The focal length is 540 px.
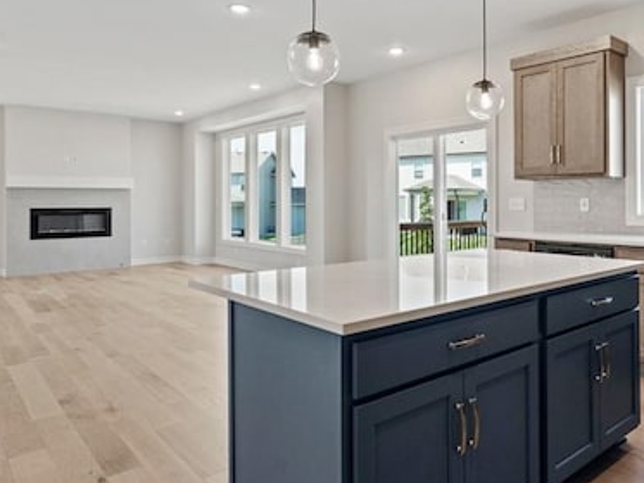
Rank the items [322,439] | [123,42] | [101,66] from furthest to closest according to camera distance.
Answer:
1. [101,66]
2. [123,42]
3. [322,439]

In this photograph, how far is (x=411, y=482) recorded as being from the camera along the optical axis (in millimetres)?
1556

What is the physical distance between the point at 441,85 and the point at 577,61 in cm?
183

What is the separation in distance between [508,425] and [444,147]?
4331 mm

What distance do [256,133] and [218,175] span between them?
58.4 inches

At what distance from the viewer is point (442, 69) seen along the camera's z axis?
5478 millimetres

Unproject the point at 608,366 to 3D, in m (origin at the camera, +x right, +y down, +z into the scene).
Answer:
(1.24, 0.54, 2.26)

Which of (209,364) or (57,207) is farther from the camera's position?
(57,207)

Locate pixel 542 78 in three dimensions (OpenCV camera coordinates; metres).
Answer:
(1.78, -1.32, 4.08)

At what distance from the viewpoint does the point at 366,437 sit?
1440mm

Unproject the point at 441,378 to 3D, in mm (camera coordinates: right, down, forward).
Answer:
(358, 403, 1604)

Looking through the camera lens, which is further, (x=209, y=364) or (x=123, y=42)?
(x=123, y=42)

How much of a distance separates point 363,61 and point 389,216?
1816 millimetres

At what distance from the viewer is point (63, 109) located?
8.94 meters

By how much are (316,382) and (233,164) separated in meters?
8.58

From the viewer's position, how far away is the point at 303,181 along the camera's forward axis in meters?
7.96

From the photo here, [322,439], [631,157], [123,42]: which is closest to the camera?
[322,439]

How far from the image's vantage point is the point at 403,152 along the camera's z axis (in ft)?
20.5

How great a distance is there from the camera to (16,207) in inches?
344

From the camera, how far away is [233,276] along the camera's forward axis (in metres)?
2.08

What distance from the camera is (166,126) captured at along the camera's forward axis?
10.3 meters

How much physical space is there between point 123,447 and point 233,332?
1290mm

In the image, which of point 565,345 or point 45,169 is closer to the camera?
point 565,345
